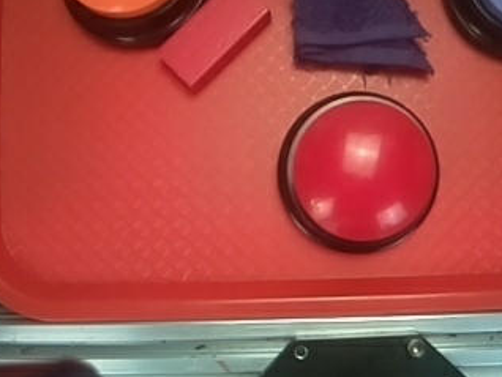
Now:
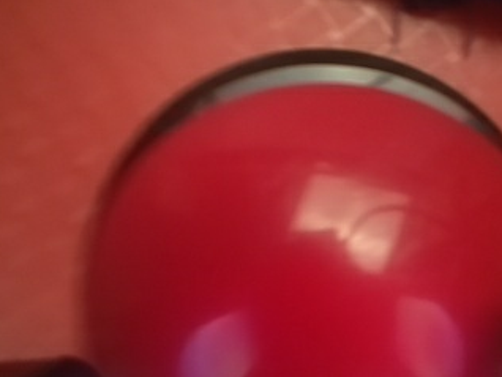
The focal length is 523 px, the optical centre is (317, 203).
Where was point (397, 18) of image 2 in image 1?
[363, 77]
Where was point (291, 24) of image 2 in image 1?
[328, 86]
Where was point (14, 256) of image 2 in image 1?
[247, 187]
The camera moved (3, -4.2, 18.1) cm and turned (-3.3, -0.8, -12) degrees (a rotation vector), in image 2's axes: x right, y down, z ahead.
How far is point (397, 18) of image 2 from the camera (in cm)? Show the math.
In image 1: (363, 77)
Lens distortion: small
With the camera's turn undone = (363, 77) rotated by (3.3, 0.8, 12) degrees = (400, 58)
Parallax in y = 58 - 18 = 40 px
Pixels from centre = 58 - 203 = -145 px
Depth = (focal length * move down - pixels from centre * move ahead) / parallax = (523 * (-4.2) - (-145) * 18.1) / 40 = (-2196.6 - (-2624.5)) / 40 = 427.9 / 40 = 10.7 cm
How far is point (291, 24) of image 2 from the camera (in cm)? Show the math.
In image 1: (328, 86)
Lens distortion: small
With the camera's turn undone = (328, 86) rotated by (3.3, 0.8, 12) degrees = (363, 60)
Parallax in x = 363 - 291 = 72 px
Pixels from centre = 363 - 317 = 46 px
Depth = (focal length * move right - pixels from centre * move ahead) / parallax = (523 * 3 - 46 * 18.1) / 72 = (1569 - 832.6) / 72 = 736.4 / 72 = 10.2 cm
